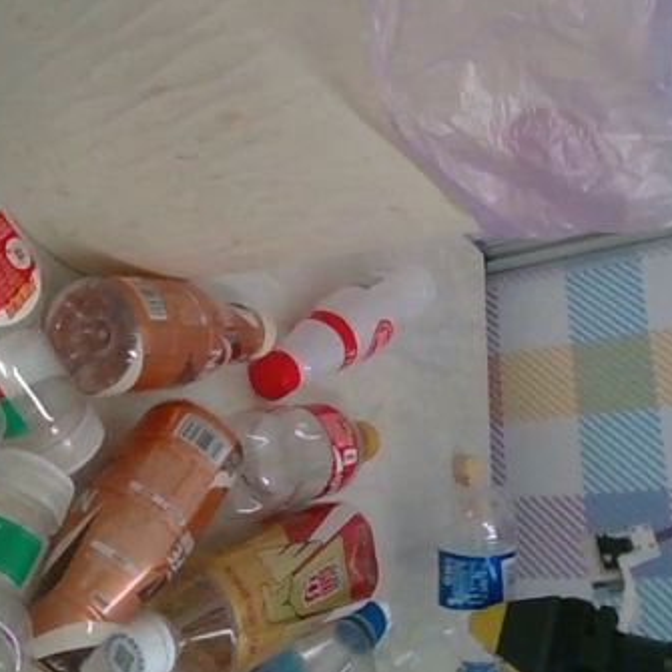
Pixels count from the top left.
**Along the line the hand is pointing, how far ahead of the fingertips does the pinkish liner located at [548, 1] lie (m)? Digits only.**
0.150

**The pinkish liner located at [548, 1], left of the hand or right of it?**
right

